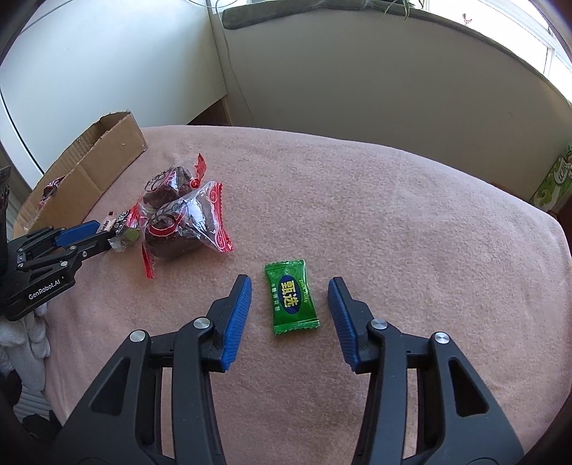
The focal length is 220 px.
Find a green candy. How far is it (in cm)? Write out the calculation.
Location: (295, 312)
Opposite edges: (272, 299), (309, 292)
Size in pixels = √((309 − 272)² + (299 − 292)²) = 38 px
Actual size ≈ 2.2 cm
Depth = focal length × actual size / size in pixels = 220 × 2.2 / 38 = 12.7 cm
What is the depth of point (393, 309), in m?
0.111
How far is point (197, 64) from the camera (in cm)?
48.8
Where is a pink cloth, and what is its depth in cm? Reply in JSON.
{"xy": [439, 250], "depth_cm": 12.7}
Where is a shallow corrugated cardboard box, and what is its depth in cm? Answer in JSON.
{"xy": [118, 134], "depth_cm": 20.2}
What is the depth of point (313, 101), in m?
0.555
